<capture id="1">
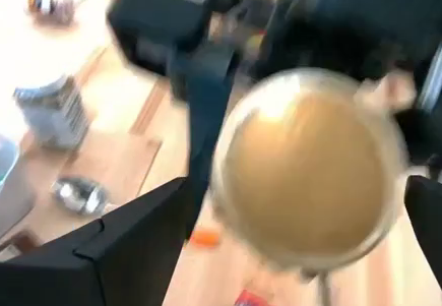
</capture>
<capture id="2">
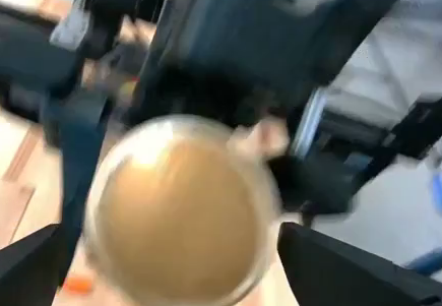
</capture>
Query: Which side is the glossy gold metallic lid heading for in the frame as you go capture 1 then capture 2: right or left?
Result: left
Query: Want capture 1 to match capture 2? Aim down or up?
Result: up
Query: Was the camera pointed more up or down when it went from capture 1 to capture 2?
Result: up
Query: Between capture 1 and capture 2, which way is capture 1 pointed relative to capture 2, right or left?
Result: left
